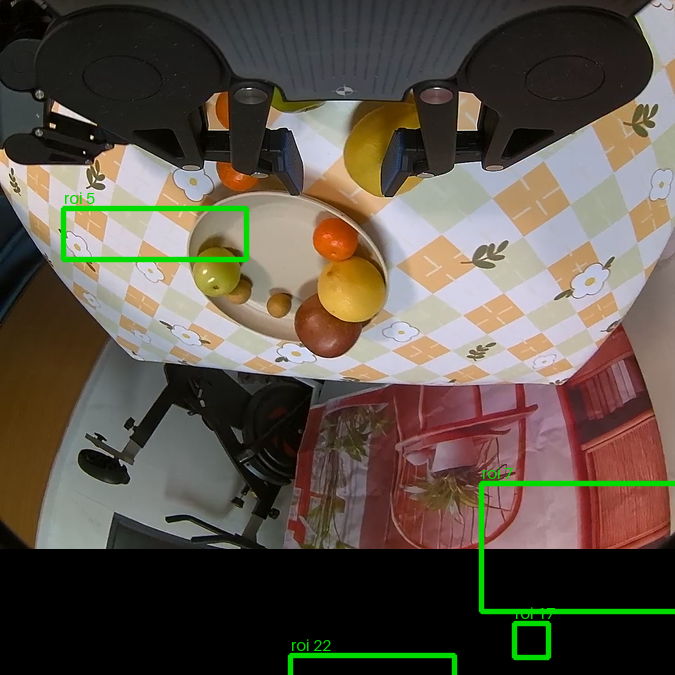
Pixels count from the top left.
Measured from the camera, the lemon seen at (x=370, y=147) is 17.5 cm away.
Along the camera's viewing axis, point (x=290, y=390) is 138.6 cm out.
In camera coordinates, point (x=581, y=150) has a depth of 18.8 cm.
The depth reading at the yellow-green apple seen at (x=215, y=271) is 27.4 cm.
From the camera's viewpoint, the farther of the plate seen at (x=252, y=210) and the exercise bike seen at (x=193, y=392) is the exercise bike.
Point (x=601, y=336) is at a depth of 34.1 cm.
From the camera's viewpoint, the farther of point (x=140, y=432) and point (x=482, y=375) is point (x=140, y=432).
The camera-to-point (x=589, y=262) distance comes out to 25.9 cm.
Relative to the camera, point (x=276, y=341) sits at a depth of 41.5 cm.
